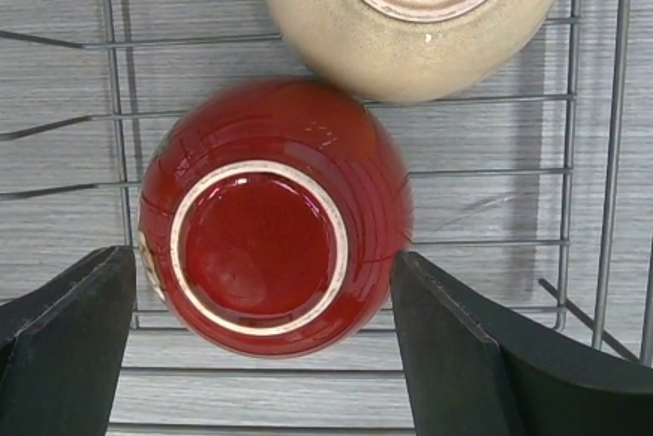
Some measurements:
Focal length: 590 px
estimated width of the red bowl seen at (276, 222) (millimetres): 96
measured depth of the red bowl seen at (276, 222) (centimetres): 18.8
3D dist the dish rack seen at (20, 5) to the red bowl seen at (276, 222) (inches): 6.9
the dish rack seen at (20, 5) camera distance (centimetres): 27.3
